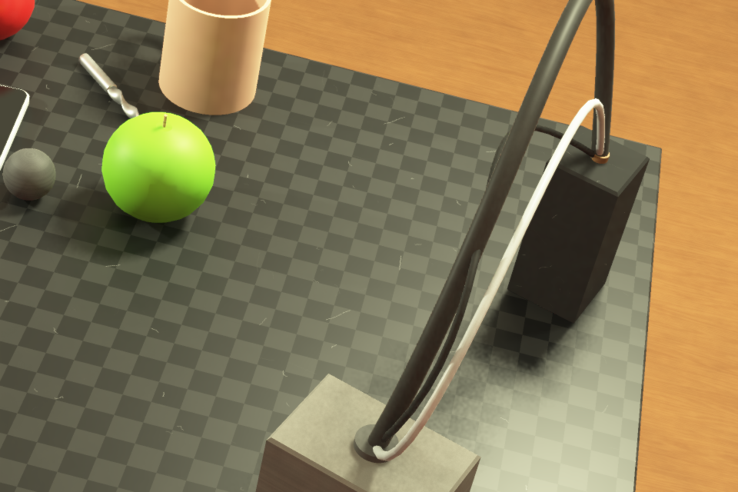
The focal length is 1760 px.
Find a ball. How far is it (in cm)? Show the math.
Position in the image: (29, 174)
Edges: (29, 148), (29, 200)
Span in pixels = 200 - 148 = 52 px
True span ~ 3.7 cm
Distance from the camera = focal length * true span / span in pixels = 1760 * 3.7 / 52 = 125.2 cm
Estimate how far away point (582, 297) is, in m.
1.289
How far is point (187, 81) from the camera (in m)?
1.404
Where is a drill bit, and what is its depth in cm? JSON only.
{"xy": [107, 84], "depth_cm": 141.3}
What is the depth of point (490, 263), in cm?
134.4
